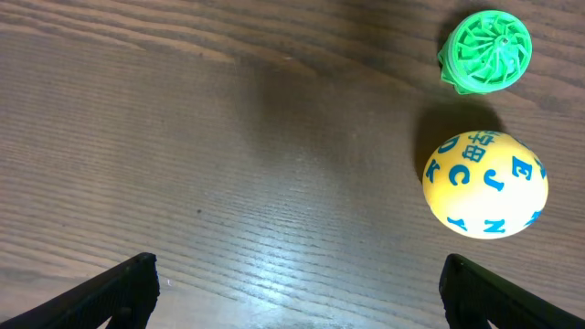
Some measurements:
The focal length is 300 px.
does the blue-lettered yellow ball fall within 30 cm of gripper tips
Yep.
